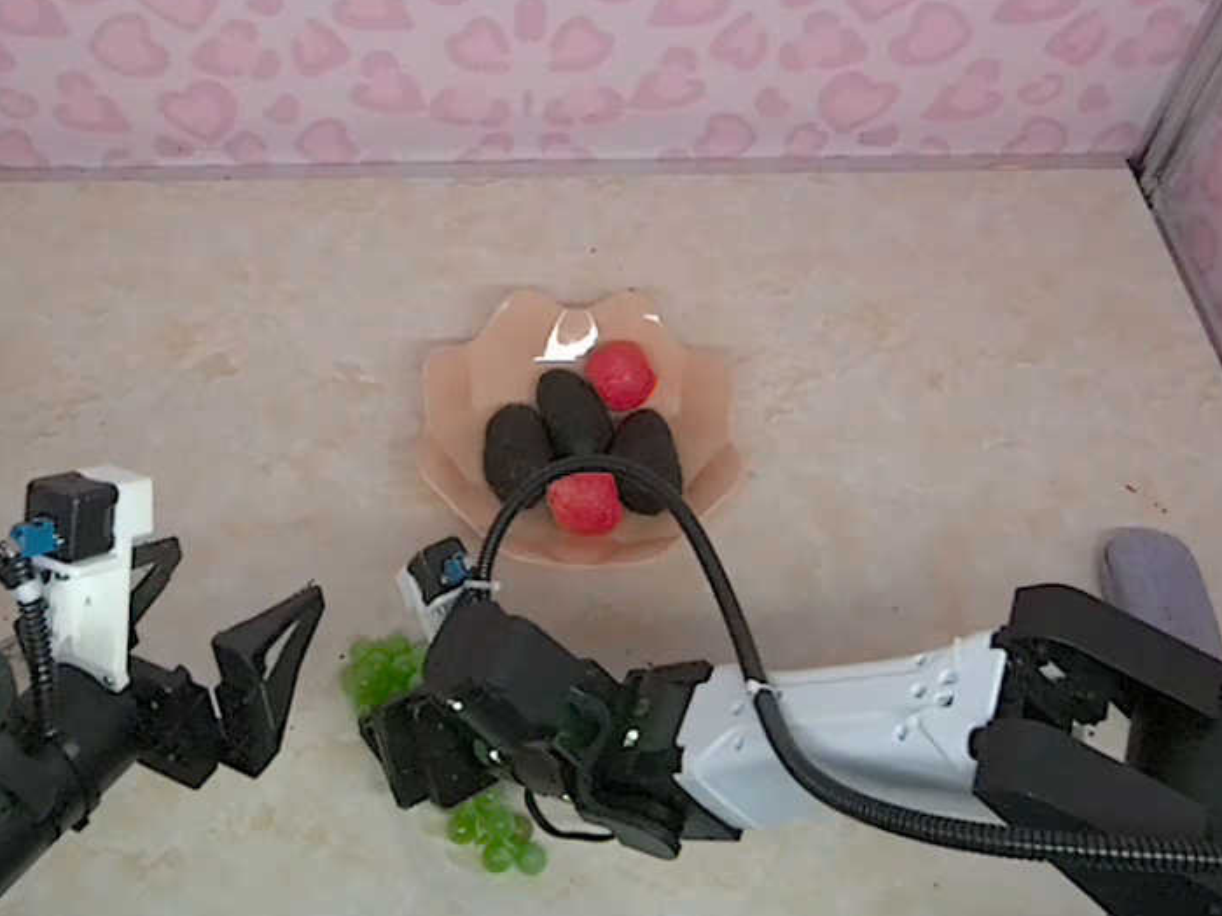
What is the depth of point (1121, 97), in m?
1.21
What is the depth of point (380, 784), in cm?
87.3
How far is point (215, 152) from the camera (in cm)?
125.7
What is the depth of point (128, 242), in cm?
119.9
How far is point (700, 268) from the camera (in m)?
1.15
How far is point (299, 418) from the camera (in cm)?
106.5
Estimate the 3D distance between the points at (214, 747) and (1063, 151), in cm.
101.8
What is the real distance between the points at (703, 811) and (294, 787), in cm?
34.6
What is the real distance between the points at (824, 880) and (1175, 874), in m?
0.42
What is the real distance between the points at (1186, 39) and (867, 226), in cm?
32.0
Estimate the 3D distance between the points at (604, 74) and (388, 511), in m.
0.45
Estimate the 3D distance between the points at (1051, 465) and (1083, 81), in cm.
38.6
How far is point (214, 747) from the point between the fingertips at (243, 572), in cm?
9.7
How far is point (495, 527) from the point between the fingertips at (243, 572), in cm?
17.8
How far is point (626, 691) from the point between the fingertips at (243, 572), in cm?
21.6
